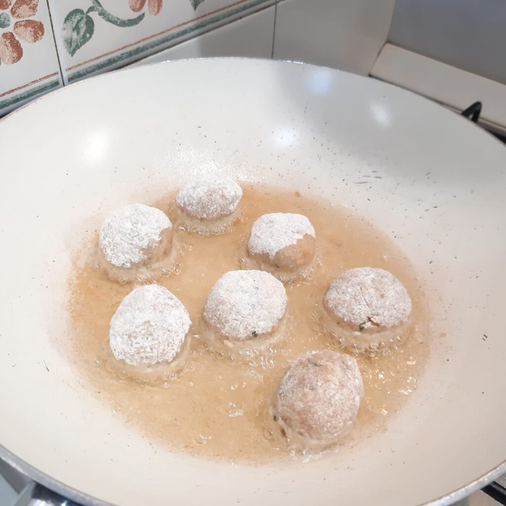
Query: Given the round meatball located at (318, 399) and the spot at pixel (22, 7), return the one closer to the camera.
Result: The round meatball located at (318, 399).
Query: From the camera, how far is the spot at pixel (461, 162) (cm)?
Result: 40.2cm.
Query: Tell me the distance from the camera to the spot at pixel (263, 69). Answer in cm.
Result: 43.3cm.
